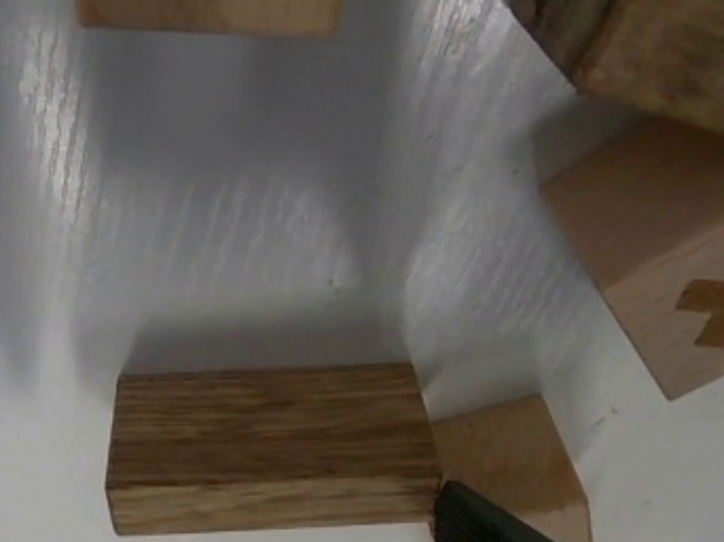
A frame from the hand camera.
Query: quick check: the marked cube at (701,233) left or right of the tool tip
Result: right
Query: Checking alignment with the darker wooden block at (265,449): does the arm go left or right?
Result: right
